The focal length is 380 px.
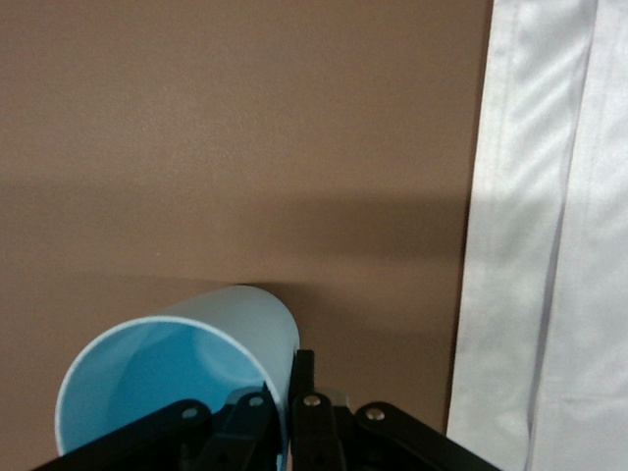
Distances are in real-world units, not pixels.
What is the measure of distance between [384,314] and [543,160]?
0.105 meters

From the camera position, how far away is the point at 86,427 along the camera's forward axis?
0.134 m

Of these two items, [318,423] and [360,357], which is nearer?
[318,423]

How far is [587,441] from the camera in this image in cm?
19.7

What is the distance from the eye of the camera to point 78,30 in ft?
0.573

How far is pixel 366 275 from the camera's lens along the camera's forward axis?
18.9cm

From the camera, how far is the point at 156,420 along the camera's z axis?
0.350ft

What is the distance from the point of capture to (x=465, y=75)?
173 millimetres

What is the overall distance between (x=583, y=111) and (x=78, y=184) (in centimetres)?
24.1

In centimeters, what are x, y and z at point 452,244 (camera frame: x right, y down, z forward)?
(6.6, 0.2, 18.5)

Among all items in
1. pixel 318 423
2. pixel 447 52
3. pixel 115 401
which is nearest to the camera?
pixel 318 423

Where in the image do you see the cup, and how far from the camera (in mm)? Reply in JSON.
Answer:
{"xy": [186, 364], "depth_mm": 189}

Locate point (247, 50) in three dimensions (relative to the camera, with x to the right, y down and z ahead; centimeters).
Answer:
(-3.2, -8.7, 17.4)

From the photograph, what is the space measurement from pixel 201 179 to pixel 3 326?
133mm

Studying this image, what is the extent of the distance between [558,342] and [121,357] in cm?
20.4

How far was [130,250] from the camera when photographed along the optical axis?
190 mm

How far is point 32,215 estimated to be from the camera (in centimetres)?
18.9

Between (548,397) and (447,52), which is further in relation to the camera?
(548,397)
